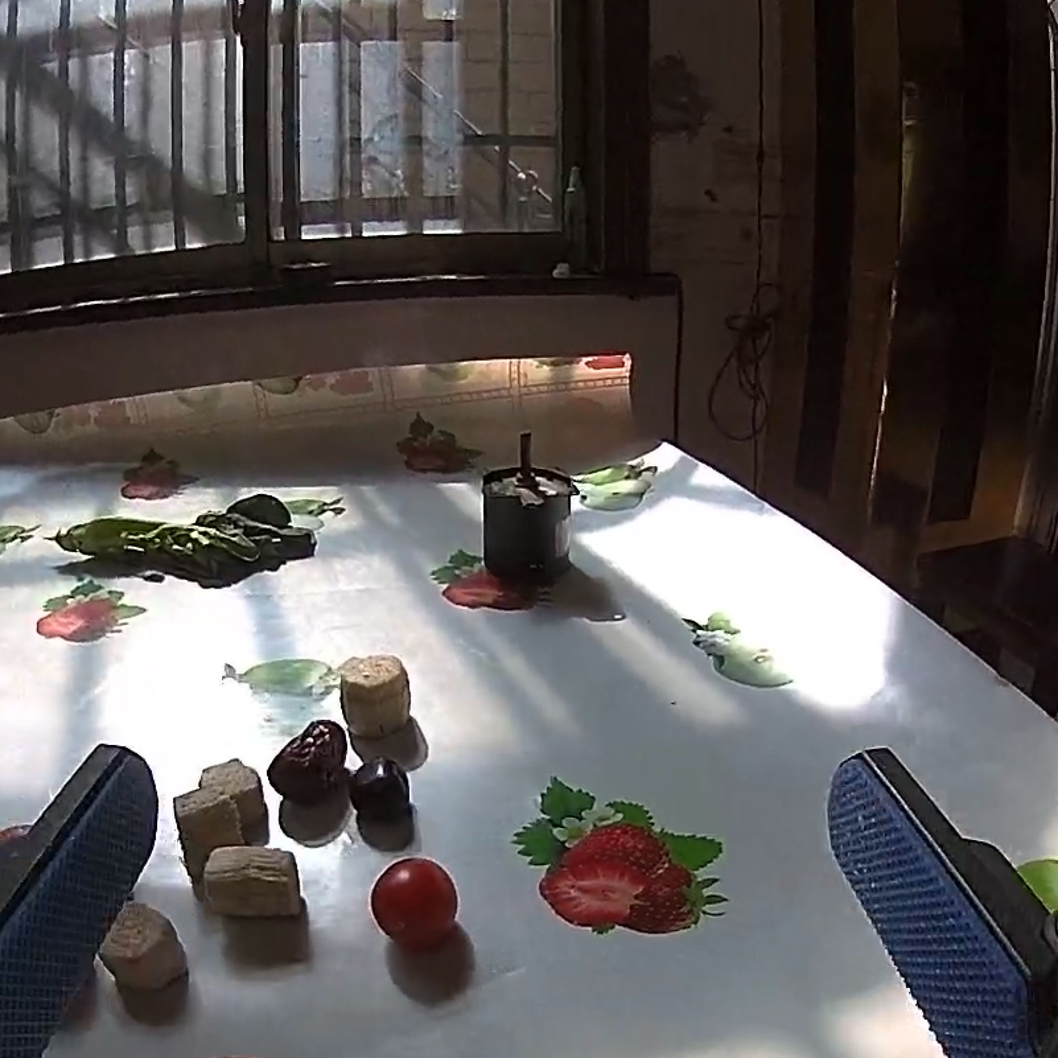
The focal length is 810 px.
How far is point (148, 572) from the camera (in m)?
0.538
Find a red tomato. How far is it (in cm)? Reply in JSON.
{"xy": [412, 900], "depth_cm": 24.7}
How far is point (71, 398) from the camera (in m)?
1.291
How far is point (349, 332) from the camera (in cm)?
137.2
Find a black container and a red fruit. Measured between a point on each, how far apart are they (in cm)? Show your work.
Black container: at (522, 501), depth ≈ 51.1 cm
Red fruit: at (588, 894), depth ≈ 27.5 cm
Difference in the image plane ≈ 15.0 cm
Depth difference = 51.1 − 27.5 = 23.6 cm
Distance = √(difference in the image plane² + depth difference²) = √(15.0² + 23.6²) = 28.0 cm
